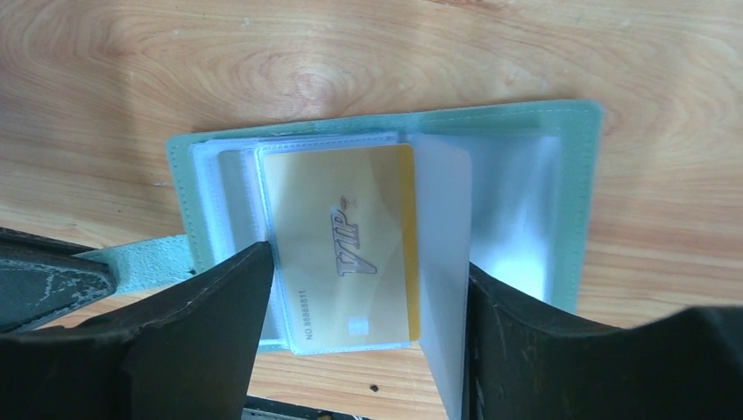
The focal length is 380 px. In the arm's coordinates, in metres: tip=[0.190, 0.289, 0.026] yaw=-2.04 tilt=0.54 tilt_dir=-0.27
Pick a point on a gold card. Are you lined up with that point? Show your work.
Gold card: at (339, 192)
Going straight down, the gripper lands at: (352, 253)
Offset right in the picture ≈ -0.004 m
Offset up in the picture ≈ 0.025 m
Picture right, in the arm's axes = (cos(yaw), sin(yaw)) = (cos(-2.04), sin(-2.04)) = (-0.452, -0.892)
Picture up, in the arm's axes = (-sin(yaw), cos(yaw)) = (0.892, -0.452)
Move = offset right × picture right + offset up × picture up = -0.004 × (-0.452, -0.892) + 0.025 × (0.892, -0.452) = (0.024, -0.008) m
Goal = tip + move = (0.190, 0.289) + (0.024, -0.008) = (0.214, 0.281) m
Length of the move = √(0.024² + (-0.008)²) = 0.025 m
Lined up (within 0.02 m)? 0.025 ≥ 0.02, so no
